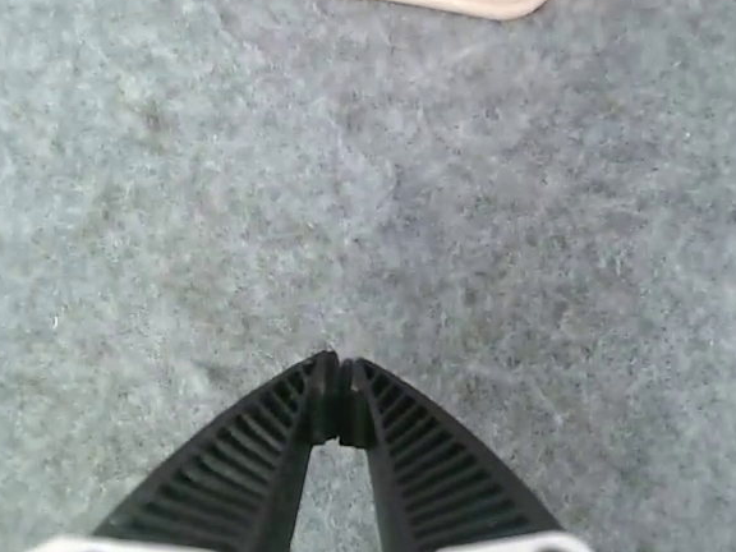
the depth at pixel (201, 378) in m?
Around 0.169 m
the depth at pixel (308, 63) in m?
Around 0.186 m
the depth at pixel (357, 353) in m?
Around 0.165 m
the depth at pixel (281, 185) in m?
Around 0.178 m
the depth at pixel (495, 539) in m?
Around 0.079 m
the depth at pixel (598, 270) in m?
Around 0.163 m
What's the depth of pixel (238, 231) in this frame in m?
Around 0.177 m
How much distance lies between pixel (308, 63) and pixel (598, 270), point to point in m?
Around 0.110 m
